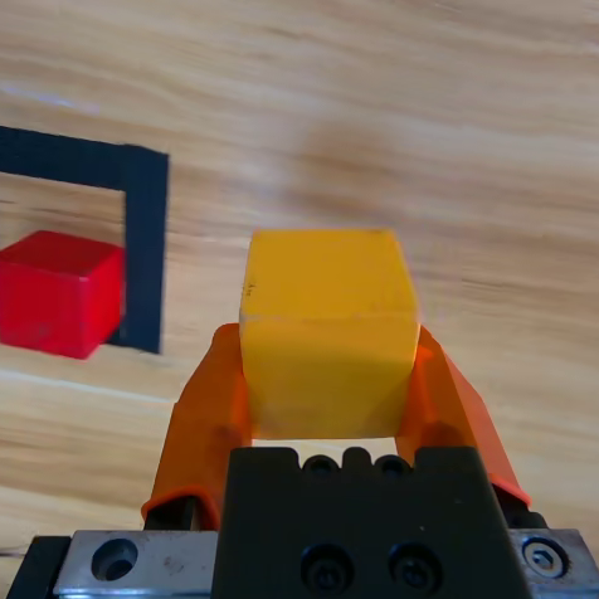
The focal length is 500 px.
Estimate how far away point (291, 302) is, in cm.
11.1
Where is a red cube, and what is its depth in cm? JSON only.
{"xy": [55, 283], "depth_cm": 19.5}
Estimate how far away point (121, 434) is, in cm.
28.2
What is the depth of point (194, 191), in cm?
21.5
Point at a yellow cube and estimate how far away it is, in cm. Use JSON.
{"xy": [330, 308], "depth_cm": 11.0}
